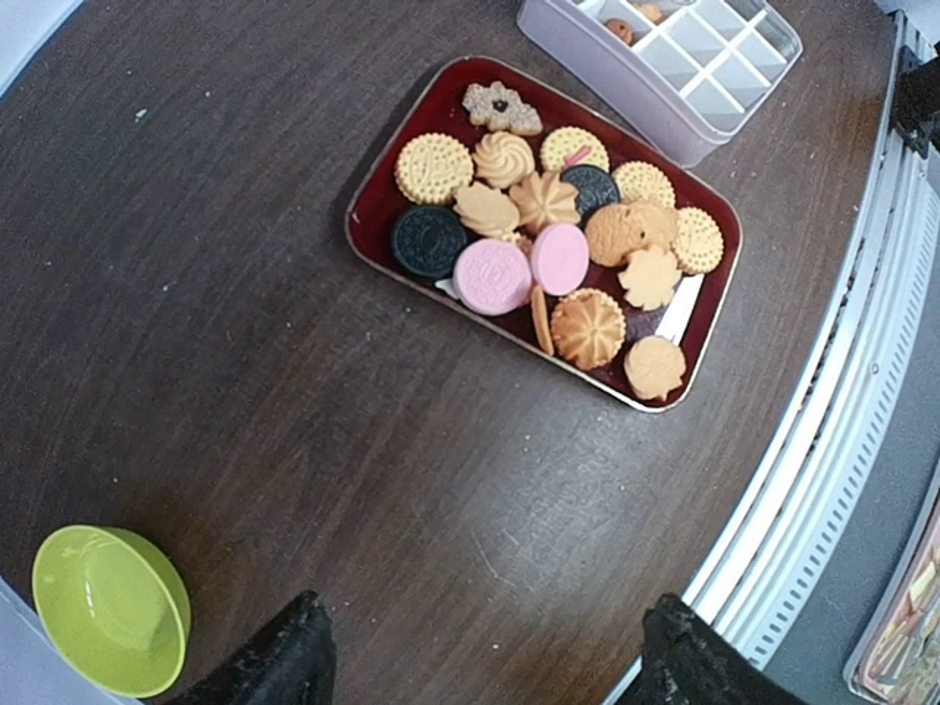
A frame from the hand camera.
From the wrist cam's point of view, where is the white box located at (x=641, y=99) relative to the gripper's aim, horizontally and vertically?
1. 0.105 m to the left, 0.134 m down
2. 0.105 m to the right, 0.134 m down
3. 0.105 m to the right, 0.134 m up
4. 0.105 m to the left, 0.134 m up
3

How long is a straight line from the fingertips to the dark red tray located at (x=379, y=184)?
1. 0.260 m
2. 0.073 m
3. 0.138 m
1

How far is the cookies from where the fingertips are?
1. 0.231 m
2. 0.126 m
1

how much the gripper must go left-right, up-down and front-back for touching the green bowl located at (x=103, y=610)?
1. 0.255 m to the right, 0.157 m down, 0.082 m forward
2. 0.255 m to the left, 0.157 m up, 0.082 m forward
3. 0.255 m to the left, 0.157 m down, 0.082 m forward
4. 0.255 m to the right, 0.157 m up, 0.082 m forward
3

How far is it, along the gripper's heading, from the fingertips to the white box?
1. 0.284 m
2. 0.155 m
1

